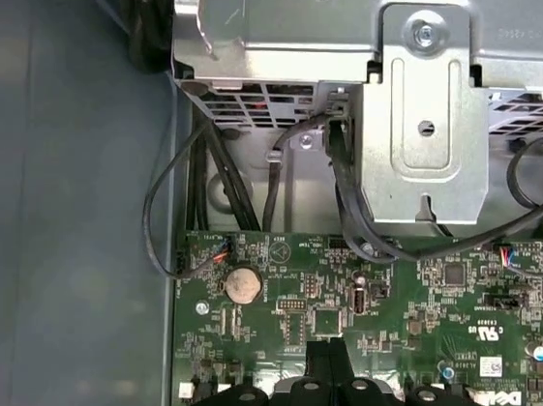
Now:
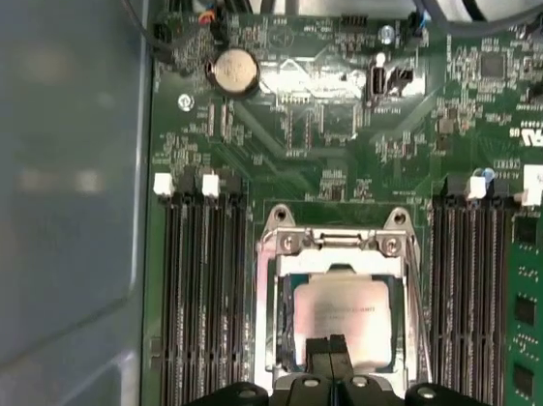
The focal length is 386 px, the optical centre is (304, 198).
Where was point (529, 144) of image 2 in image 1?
[485, 339]
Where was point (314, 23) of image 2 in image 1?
[307, 240]
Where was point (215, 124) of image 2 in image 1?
[226, 325]
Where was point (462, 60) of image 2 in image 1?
[429, 269]
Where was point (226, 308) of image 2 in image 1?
out of view
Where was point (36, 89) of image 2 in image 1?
[101, 399]
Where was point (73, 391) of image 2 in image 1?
out of view
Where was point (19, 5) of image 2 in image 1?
[93, 355]
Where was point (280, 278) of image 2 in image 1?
out of view
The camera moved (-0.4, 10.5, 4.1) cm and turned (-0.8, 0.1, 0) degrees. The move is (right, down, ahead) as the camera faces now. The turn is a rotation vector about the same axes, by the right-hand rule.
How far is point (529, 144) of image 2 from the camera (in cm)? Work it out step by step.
Match in image 1: (485, 339)
Lens distortion: small
Without the rotation = (485, 339) rotated by (0.8, -0.1, 0) degrees = (483, 333)
Parallax in y = 333 − 144 = 189 px
Pixels from centre = 333 − 198 = 135 px
Depth = (focal length × move down − pixels from centre × move ahead) ÷ parallax = (386 × 10.5 − 135 × 4.1) ÷ 189 = (4053 − 553.5) ÷ 189 = 3499.5 ÷ 189 = 18.5 cm
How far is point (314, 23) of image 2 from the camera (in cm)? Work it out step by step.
Match in image 1: (307, 240)
Lens distortion: small
Without the rotation = (307, 240) rotated by (0.8, -0.1, 0) degrees = (306, 235)
Parallax in y = 235 − 23 = 212 px
Pixels from centre = 235 − 198 = 37 px
Depth = (focal length × move down − pixels from centre × move ahead) ÷ parallax = (386 × 10.5 − 37 × 4.1) ÷ 212 = (4053 − 151.7) ÷ 212 = 3901.3 ÷ 212 = 18.4 cm
